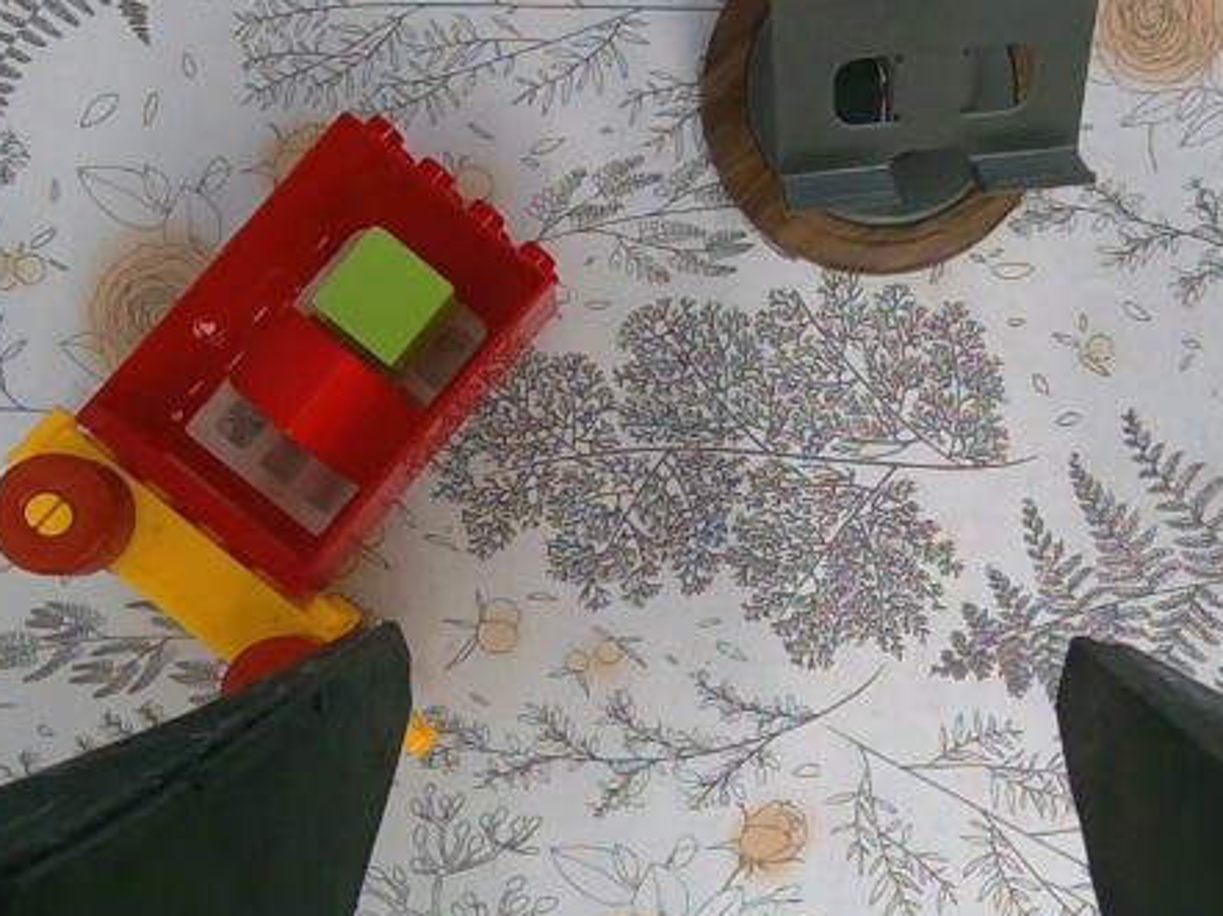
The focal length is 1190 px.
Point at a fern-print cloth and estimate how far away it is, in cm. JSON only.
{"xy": [729, 756], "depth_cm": 32.5}
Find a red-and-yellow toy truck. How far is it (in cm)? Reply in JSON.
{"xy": [300, 383], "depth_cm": 29.0}
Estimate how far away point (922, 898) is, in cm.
32.9
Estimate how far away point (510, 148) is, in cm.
31.7
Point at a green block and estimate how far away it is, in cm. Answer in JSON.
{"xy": [383, 291], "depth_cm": 28.7}
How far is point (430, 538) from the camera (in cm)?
31.9
